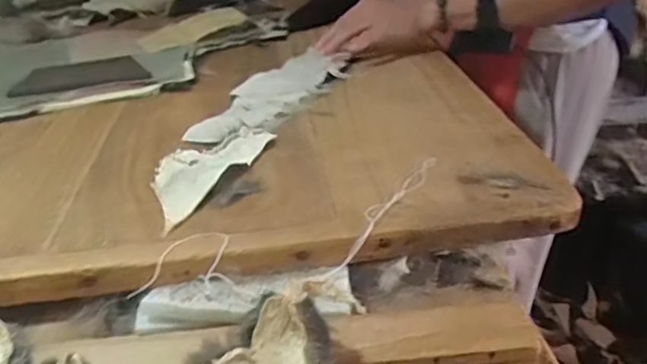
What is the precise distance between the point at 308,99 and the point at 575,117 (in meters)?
0.567

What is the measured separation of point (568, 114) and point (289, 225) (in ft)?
2.388

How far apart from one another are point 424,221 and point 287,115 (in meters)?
0.241

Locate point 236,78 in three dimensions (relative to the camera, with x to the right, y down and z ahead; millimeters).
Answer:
(-110, -131, 750)

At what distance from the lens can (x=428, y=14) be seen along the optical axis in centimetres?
76.1

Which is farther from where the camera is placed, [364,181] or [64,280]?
[364,181]

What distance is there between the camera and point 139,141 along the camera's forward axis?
2.036ft

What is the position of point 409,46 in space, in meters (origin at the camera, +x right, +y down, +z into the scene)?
(0.114, -0.179, 0.783)

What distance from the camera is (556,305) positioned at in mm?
1742

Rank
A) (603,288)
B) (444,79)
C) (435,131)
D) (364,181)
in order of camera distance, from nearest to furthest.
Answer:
1. (364,181)
2. (435,131)
3. (444,79)
4. (603,288)

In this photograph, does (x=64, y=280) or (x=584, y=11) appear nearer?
(x=64, y=280)

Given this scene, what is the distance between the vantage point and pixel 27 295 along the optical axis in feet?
1.423

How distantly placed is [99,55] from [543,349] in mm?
742

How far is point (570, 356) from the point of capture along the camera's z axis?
1591mm

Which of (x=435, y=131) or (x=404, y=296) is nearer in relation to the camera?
(x=404, y=296)

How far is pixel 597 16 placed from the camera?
2.750ft

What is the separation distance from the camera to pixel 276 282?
437 millimetres

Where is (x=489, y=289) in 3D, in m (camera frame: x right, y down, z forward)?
(0.124, 0.080, 0.443)

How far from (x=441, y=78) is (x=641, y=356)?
4.042ft

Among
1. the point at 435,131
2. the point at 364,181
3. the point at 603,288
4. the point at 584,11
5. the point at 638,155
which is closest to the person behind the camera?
the point at 364,181

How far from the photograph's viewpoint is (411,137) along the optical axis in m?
0.582

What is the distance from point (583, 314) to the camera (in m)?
1.710

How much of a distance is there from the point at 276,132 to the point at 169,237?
7.62 inches
